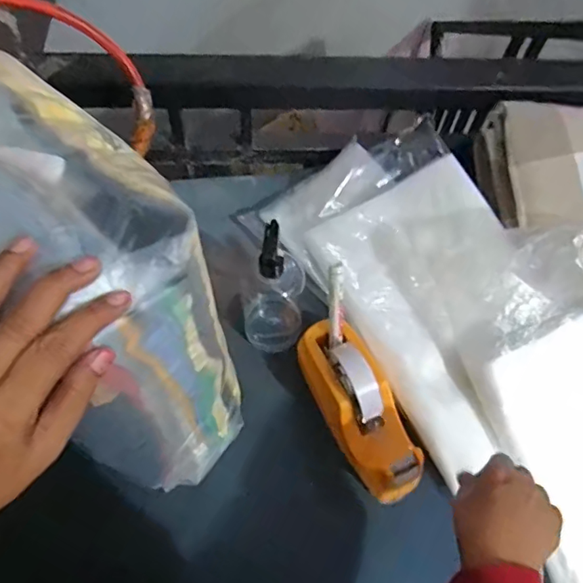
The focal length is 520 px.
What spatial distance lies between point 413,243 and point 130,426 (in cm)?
44.0

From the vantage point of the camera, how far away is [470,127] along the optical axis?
75.1 centimetres

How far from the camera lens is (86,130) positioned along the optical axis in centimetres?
36.9

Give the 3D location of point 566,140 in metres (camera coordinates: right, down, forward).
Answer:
(0.346, -0.189, 0.650)

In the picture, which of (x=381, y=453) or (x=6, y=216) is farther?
(x=381, y=453)

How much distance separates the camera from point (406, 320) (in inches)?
24.92

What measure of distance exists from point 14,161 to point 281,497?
0.437 m

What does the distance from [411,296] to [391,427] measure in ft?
0.558

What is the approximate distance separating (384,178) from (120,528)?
1.744 feet

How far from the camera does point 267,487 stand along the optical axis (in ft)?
1.903

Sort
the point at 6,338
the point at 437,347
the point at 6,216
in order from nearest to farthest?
the point at 6,338 → the point at 6,216 → the point at 437,347

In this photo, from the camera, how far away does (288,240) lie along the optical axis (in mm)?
689

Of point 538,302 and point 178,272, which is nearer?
point 178,272

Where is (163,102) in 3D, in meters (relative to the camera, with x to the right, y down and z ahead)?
(-0.169, -0.249, 0.683)

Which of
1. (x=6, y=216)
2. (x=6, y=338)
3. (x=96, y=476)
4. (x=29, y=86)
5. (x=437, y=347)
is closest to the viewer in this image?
(x=6, y=338)

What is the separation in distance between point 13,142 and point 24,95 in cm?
6.3

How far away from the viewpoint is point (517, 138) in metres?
0.651

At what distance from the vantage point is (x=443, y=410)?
0.586 m

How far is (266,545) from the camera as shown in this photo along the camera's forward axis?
1.816 feet

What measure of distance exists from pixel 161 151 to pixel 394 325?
0.419 metres

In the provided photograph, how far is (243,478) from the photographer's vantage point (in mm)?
583

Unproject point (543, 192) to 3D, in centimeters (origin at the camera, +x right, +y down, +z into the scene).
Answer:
(30.9, -12.2, 63.3)

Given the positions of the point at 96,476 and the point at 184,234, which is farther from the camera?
the point at 96,476
